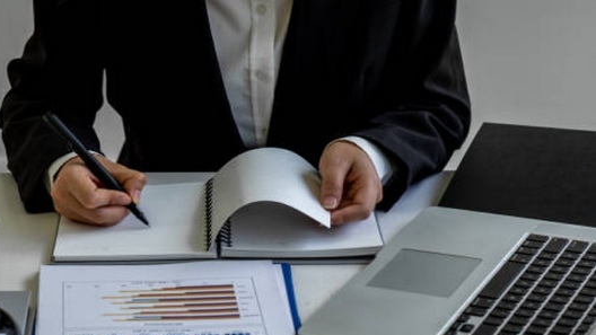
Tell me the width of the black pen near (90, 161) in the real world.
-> 1 cm.
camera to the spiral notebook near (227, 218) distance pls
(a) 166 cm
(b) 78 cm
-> a
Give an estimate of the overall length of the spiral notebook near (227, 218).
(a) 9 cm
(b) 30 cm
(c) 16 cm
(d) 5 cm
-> b
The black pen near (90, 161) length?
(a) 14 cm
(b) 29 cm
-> a
